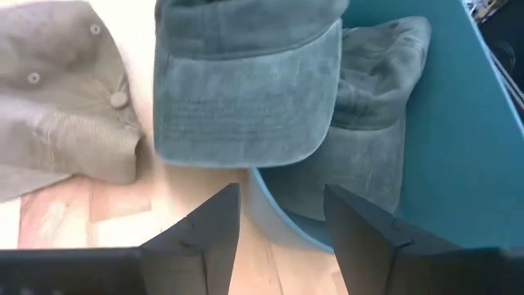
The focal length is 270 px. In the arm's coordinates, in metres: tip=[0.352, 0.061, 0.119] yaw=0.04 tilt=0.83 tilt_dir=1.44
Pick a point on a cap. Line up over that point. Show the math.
Cap: pixel (248, 52)
Where the gripper would land: (243, 237)
Gap right in the picture ≈ -0.017 m
Gap up in the picture ≈ 0.088 m
Picture right, in the arm's axes = (cos(yaw), sin(yaw)) = (cos(0.04), sin(0.04)) = (0.999, 0.040)
Picture up, in the arm's axes = (-sin(yaw), cos(yaw)) = (-0.040, 0.999)
Move = gap right × picture right + gap up × picture up = -0.017 × (0.999, 0.040) + 0.088 × (-0.040, 0.999) = (-0.021, 0.087) m
Goal = tip + move = (0.352, 0.061) + (-0.021, 0.087) = (0.331, 0.148) m
Length of the move = √((-0.021)² + 0.087²) = 0.089 m
Lined up already (within 0.02 m)? 0.089 ≥ 0.02, so no
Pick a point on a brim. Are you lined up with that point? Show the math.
Brim: pixel (244, 107)
Where the gripper would land: (243, 237)
Gap right in the picture ≈ -0.016 m
Gap up in the picture ≈ 0.060 m
Picture right, in the arm's axes = (cos(yaw), sin(yaw)) = (cos(0.04), sin(0.04)) = (0.999, 0.040)
Picture up, in the arm's axes = (-sin(yaw), cos(yaw)) = (-0.040, 0.999)
Move = gap right × picture right + gap up × picture up = -0.016 × (0.999, 0.040) + 0.060 × (-0.040, 0.999) = (-0.018, 0.059) m
Goal = tip + move = (0.352, 0.061) + (-0.018, 0.059) = (0.334, 0.120) m
Length of the move = √((-0.018)² + 0.059²) = 0.062 m
Lined up (within 0.02 m)? 0.062 ≥ 0.02, so no
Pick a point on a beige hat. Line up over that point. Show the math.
Beige hat: pixel (71, 133)
Where the gripper would land: (243, 237)
Gap right in the picture ≈ -0.125 m
Gap up in the picture ≈ 0.053 m
Picture right, in the arm's axes = (cos(yaw), sin(yaw)) = (cos(0.04), sin(0.04)) = (0.999, 0.040)
Picture up, in the arm's axes = (-sin(yaw), cos(yaw)) = (-0.040, 0.999)
Move = gap right × picture right + gap up × picture up = -0.125 × (0.999, 0.040) + 0.053 × (-0.040, 0.999) = (-0.127, 0.048) m
Goal = tip + move = (0.352, 0.061) + (-0.127, 0.048) = (0.225, 0.109) m
Length of the move = √((-0.127)² + 0.048²) = 0.136 m
Lined up already (within 0.02 m)? 0.136 ≥ 0.02, so no
